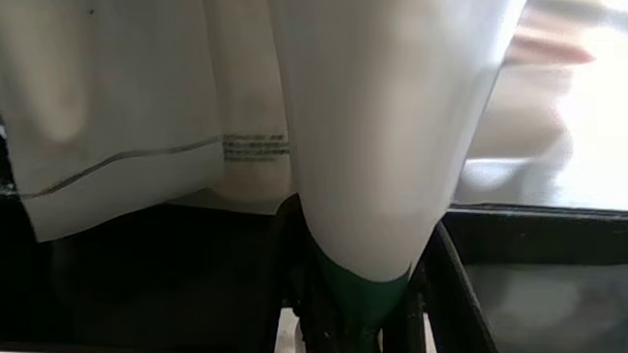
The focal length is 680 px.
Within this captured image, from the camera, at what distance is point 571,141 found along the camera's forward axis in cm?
14.4

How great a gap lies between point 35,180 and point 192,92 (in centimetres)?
3.4

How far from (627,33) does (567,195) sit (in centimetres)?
4.2

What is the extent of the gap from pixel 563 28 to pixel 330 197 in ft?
0.203

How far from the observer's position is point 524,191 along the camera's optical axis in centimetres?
15.5

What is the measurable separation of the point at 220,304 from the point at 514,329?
0.221 feet

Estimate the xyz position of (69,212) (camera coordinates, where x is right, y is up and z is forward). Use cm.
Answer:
(-5.0, -0.7, 13.6)

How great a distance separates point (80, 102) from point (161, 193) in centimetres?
3.1

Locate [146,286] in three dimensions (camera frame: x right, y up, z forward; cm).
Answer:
(-3.9, -2.6, 15.5)

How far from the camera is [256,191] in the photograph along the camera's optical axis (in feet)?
0.519

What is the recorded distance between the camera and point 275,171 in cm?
15.5

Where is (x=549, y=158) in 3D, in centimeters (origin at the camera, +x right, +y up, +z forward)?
(5.1, 0.4, 14.8)

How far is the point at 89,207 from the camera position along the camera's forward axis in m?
0.138

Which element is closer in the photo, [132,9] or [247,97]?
[132,9]

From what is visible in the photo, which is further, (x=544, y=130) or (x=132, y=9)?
(x=544, y=130)

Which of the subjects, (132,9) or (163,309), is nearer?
(132,9)

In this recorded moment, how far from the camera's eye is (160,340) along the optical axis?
0.147 metres

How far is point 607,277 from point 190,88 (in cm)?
10.6

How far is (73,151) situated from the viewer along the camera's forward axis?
125mm

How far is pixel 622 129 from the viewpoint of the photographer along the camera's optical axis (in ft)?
0.464

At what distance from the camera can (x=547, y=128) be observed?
14.2cm
